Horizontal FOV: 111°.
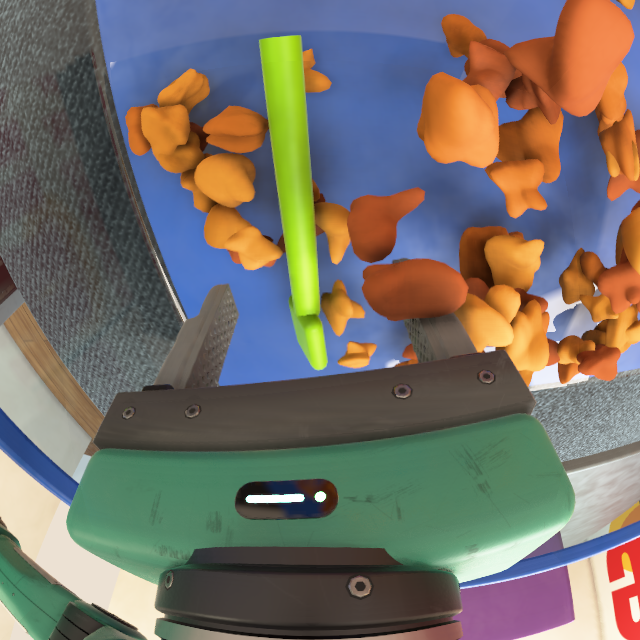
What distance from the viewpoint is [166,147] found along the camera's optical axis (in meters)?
0.141

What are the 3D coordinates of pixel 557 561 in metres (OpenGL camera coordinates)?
(0.164, -0.166, -0.141)

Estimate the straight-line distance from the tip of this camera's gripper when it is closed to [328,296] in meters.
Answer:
0.033

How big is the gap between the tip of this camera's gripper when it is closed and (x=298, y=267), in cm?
1.3

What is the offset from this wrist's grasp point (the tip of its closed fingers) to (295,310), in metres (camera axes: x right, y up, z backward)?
(-0.011, -0.010, -0.034)

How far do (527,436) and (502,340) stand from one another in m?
0.076

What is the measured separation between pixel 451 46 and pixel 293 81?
0.257 feet

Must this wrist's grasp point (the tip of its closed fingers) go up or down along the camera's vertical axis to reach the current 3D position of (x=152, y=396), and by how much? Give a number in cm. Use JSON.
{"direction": "down", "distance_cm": 3.7}

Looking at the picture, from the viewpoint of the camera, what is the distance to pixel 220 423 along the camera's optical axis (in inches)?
2.81

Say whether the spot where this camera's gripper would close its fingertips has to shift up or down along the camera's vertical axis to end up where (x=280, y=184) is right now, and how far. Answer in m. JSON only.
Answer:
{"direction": "up", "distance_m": 0.043}

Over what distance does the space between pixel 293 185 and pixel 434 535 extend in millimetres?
133

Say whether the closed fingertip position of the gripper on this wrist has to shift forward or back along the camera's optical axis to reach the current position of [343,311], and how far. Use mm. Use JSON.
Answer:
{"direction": "forward", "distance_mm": 23}

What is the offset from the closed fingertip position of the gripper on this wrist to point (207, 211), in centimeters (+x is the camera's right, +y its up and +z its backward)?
(-5.9, 4.5, -0.7)

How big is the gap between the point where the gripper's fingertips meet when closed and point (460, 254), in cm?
8.3

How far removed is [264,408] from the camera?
7.4cm

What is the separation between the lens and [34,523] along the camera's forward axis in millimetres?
1426

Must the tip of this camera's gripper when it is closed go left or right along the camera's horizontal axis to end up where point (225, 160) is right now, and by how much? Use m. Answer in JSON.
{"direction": "left", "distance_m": 0.042}

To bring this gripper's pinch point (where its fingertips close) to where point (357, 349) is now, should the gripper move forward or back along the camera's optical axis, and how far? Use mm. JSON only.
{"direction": "forward", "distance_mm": 47}

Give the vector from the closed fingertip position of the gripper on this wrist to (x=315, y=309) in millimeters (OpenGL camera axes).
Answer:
(1, -10, -30)

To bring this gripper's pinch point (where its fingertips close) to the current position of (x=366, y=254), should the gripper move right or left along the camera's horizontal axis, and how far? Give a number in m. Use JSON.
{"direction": "right", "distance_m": 0.021}
